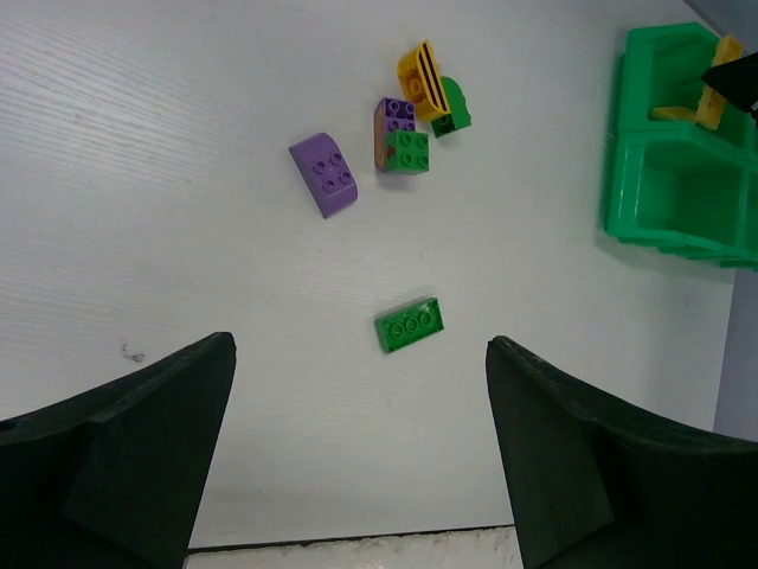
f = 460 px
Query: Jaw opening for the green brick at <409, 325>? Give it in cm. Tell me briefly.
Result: Just about 3.1 centimeters.
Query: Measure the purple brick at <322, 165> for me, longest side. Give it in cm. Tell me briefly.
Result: Maybe 5.9 centimeters.
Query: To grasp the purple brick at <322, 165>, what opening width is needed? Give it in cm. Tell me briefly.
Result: About 3.5 centimeters, judging by the image.
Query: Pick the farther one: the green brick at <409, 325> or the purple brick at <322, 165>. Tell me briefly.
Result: the green brick
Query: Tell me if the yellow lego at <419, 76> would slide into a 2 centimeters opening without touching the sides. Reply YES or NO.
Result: NO
